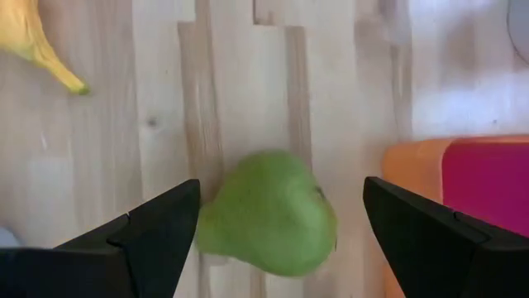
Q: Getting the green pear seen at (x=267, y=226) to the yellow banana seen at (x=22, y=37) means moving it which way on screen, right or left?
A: left
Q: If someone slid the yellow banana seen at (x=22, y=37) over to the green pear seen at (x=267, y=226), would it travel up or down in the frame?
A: down
